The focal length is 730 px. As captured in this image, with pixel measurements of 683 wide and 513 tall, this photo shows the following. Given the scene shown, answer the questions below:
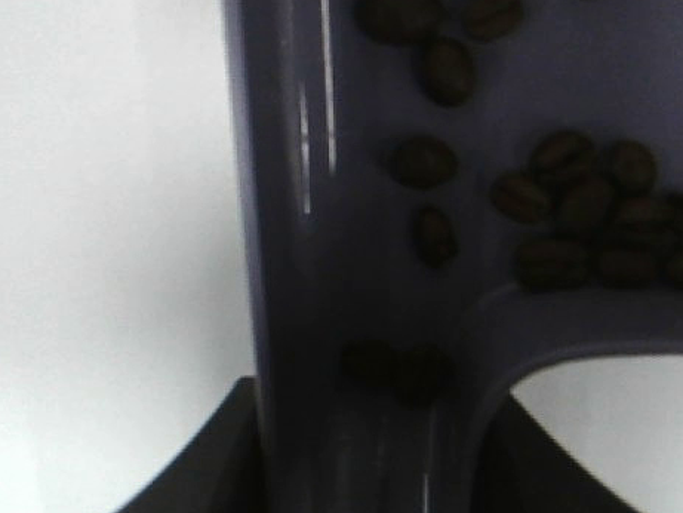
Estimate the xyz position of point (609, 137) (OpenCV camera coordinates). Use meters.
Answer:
(0.042, -0.019, 0.113)

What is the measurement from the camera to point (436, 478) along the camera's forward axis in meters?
0.133

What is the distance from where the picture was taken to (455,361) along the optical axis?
0.125 metres

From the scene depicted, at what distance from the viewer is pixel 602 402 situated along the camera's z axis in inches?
5.37

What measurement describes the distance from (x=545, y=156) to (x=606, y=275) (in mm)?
23

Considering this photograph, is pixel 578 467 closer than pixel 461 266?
Yes

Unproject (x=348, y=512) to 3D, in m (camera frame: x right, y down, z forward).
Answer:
(0.001, 0.048, 0.138)

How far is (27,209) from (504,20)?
8.9 cm

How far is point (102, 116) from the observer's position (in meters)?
0.127

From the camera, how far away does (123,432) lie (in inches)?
5.87

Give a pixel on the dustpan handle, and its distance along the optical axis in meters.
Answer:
(366,492), 0.137 meters

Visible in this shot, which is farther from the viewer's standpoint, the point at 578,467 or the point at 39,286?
the point at 39,286

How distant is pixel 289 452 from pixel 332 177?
0.169 feet

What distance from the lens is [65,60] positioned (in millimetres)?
124

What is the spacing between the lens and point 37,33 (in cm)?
12.3

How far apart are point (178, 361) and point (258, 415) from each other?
0.150 ft

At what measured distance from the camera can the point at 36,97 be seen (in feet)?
0.415

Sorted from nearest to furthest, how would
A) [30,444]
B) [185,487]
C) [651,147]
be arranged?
[185,487] < [651,147] < [30,444]
